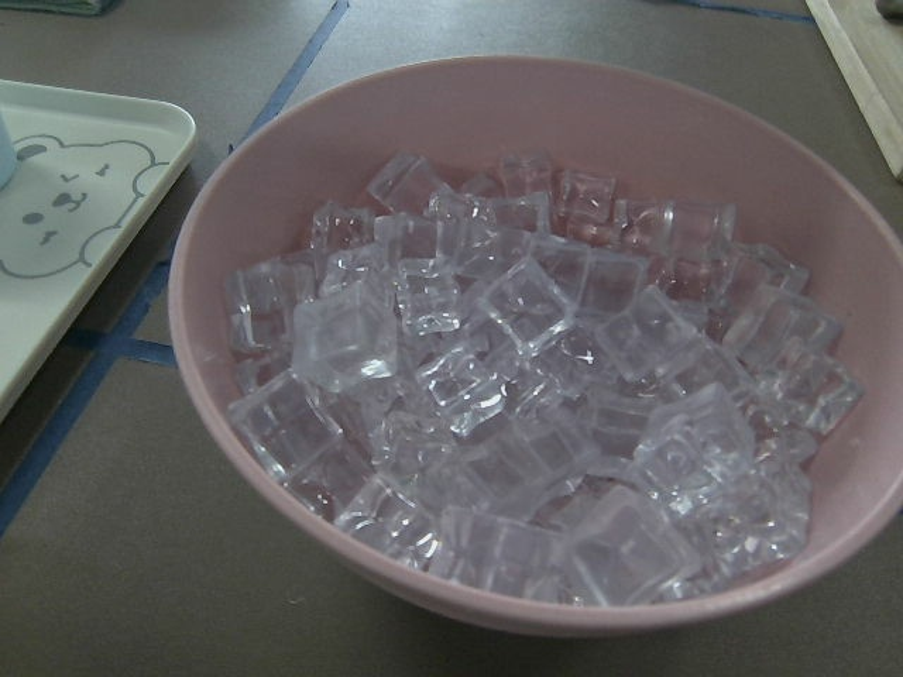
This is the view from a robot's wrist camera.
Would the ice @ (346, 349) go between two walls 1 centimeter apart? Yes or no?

No

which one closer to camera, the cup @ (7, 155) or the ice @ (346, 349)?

The ice

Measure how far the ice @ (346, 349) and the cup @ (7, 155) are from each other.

253 millimeters

